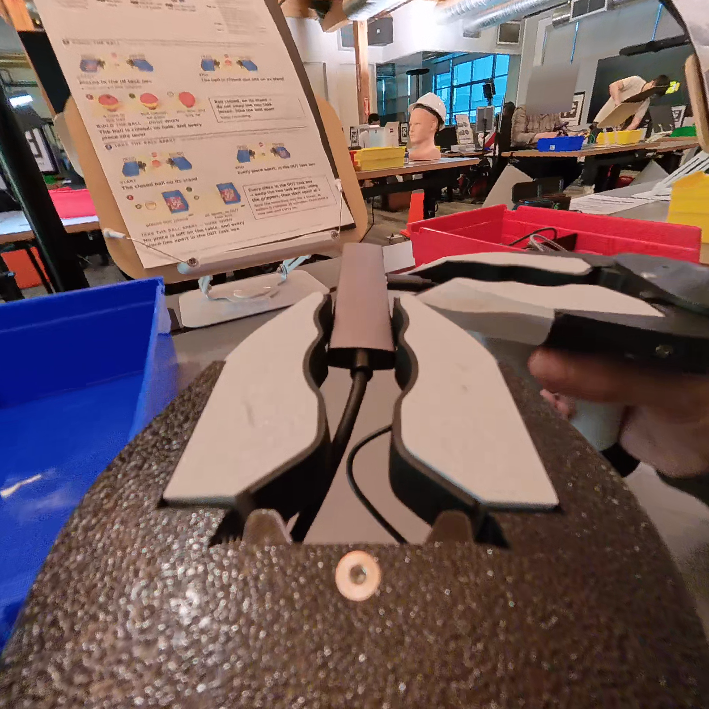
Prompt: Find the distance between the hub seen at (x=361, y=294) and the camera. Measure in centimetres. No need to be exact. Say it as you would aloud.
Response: thirteen centimetres

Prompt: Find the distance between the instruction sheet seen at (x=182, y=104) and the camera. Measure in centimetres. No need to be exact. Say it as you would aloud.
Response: forty-three centimetres

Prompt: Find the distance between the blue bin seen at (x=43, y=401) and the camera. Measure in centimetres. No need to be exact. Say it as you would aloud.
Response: thirty-eight centimetres

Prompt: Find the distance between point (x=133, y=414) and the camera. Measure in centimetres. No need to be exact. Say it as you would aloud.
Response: thirty-six centimetres

